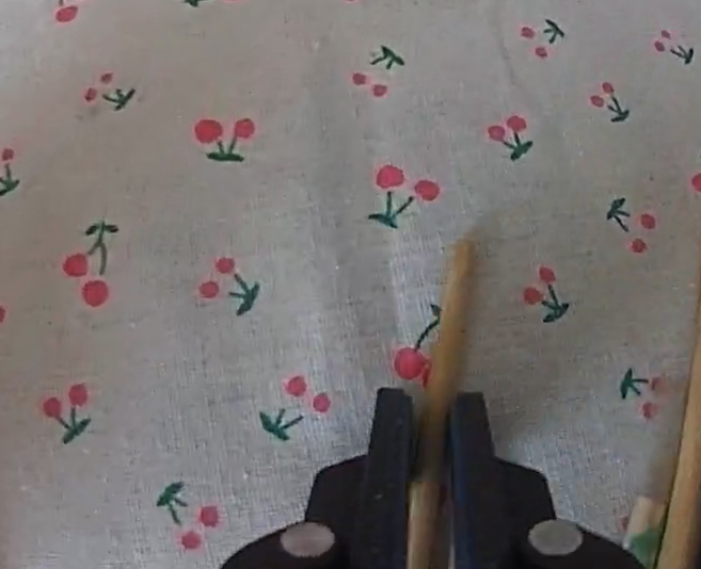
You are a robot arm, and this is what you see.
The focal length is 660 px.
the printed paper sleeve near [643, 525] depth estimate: 4.7 inches
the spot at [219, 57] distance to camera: 5.9 inches
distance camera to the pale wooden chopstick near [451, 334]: 5.2 inches
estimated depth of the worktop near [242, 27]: 6.0 inches
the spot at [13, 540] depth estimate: 4.6 inches
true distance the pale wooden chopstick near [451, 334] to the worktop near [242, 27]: 3.5 inches
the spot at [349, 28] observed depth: 6.0 inches
